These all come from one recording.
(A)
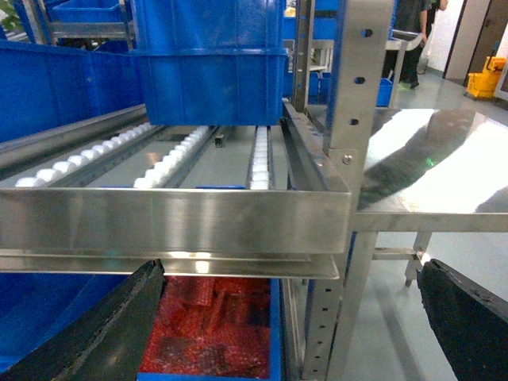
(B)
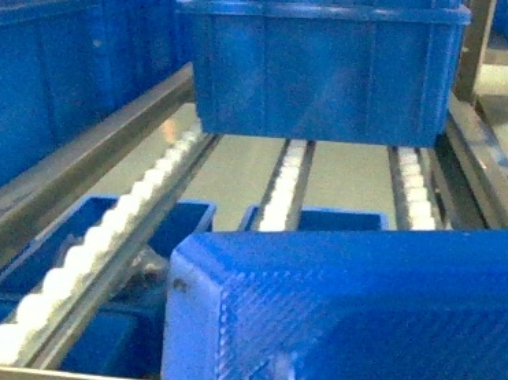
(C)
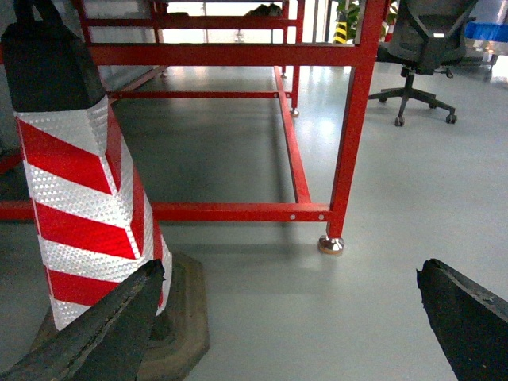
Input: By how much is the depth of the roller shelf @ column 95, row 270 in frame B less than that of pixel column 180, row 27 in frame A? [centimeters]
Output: 19.6 cm
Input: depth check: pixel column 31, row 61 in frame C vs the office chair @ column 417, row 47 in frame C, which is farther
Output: The office chair @ column 417, row 47 in frame C
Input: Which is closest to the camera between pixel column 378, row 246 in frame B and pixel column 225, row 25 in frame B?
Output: Pixel column 378, row 246 in frame B
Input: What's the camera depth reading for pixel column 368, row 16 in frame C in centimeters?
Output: 62.4 cm
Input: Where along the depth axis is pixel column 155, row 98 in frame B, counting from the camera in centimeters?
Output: 86.8 cm
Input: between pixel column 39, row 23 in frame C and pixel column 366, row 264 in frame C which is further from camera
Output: Pixel column 366, row 264 in frame C
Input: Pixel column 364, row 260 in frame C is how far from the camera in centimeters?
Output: 95.8 cm
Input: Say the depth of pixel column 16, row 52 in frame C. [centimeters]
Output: 42.5 cm
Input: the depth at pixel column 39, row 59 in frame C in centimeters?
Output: 43.2 cm
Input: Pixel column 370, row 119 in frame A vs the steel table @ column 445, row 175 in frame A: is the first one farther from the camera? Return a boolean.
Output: False
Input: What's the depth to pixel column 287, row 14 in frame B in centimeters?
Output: 69.1 cm
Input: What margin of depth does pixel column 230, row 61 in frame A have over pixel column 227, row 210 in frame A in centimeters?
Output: 40.3 cm
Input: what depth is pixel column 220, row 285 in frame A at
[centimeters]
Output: 89.0 cm
